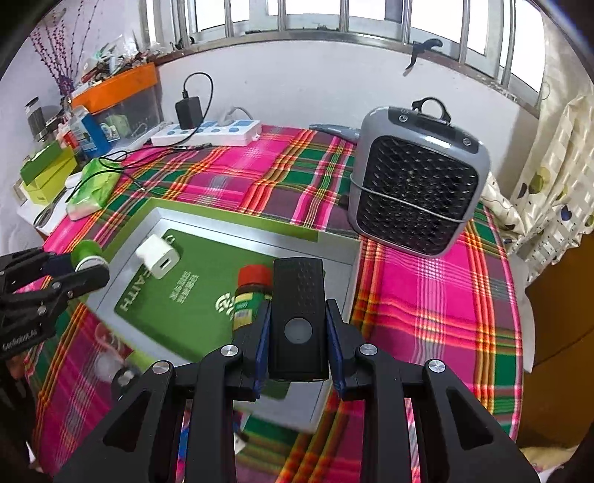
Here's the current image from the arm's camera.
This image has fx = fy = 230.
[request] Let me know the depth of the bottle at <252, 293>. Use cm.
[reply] around 15.6 cm
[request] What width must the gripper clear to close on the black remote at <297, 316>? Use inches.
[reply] around 1.0 in
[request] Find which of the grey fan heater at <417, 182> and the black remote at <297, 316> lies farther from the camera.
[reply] the grey fan heater
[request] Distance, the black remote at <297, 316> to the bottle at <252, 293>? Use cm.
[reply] around 5.9 cm
